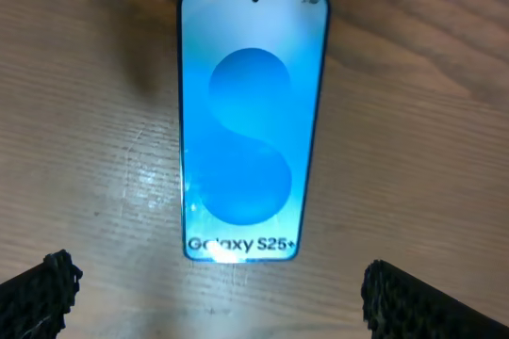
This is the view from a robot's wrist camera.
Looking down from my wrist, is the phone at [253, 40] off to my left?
Nope.

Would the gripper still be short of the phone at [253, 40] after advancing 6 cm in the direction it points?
Yep.

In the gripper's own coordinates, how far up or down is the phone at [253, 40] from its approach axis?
6.3 cm up.

